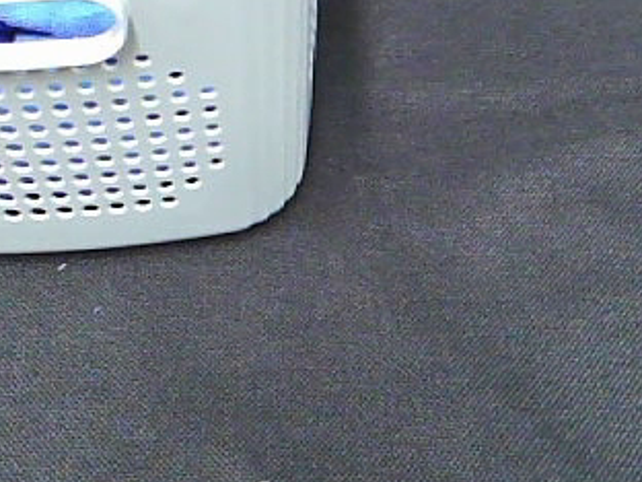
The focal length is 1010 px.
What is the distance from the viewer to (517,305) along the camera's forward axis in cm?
41.6

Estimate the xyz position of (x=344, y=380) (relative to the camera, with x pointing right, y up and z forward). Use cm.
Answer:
(0.9, -5.3, 39.7)

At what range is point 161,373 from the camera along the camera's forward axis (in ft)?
1.309

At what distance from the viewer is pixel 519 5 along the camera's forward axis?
51.8 cm

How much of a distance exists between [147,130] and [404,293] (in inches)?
5.02

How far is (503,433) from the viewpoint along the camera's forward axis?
0.384 metres

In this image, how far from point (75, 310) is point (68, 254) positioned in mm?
28

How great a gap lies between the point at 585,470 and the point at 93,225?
0.207m

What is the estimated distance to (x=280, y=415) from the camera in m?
0.389

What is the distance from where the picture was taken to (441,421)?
1.272 feet

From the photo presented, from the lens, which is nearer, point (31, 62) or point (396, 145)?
point (31, 62)

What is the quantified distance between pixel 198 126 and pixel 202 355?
0.094 m

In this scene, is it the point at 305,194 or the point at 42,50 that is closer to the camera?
the point at 42,50

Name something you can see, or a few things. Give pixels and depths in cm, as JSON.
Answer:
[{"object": "basket", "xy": [36, 139], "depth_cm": 35.8}]

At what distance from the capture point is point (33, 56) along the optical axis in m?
0.319

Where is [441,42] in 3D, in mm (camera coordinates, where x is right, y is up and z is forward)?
(60, 99, 503)

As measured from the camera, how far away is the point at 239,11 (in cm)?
32.1
